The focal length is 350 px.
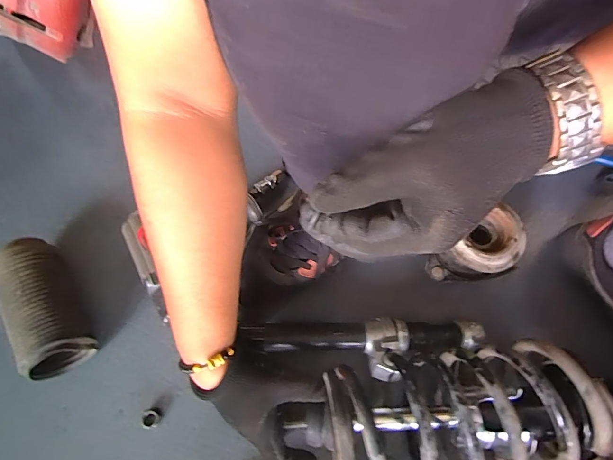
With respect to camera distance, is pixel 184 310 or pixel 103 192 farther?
pixel 103 192

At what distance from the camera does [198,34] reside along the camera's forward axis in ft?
0.76

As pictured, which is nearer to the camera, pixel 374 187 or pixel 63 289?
pixel 374 187

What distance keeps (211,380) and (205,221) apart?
0.480 ft

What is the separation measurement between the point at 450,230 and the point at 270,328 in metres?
0.27

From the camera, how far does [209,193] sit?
0.30 m

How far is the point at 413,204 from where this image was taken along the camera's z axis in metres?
0.20

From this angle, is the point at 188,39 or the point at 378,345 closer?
the point at 188,39

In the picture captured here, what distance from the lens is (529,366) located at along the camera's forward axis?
332 millimetres

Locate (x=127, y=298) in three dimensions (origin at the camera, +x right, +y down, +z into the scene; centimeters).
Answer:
(-24.1, 9.1, 47.1)

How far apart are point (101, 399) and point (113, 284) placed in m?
0.14

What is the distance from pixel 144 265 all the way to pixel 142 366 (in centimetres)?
12.8

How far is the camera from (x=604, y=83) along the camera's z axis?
167 mm

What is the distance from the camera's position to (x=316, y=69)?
150mm

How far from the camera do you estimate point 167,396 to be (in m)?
0.42

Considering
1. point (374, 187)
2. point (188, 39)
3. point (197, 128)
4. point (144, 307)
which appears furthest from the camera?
point (144, 307)

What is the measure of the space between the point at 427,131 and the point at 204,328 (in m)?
0.24

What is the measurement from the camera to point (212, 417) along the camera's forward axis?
0.42 metres

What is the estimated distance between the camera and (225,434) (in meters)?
0.41

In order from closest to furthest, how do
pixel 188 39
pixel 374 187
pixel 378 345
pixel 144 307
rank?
pixel 374 187, pixel 188 39, pixel 378 345, pixel 144 307

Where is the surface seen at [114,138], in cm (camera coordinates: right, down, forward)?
(-34.5, -16.5, 62.8)

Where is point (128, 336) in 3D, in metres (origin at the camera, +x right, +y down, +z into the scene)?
(-0.231, 0.139, 0.454)

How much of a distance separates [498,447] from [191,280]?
0.34 metres
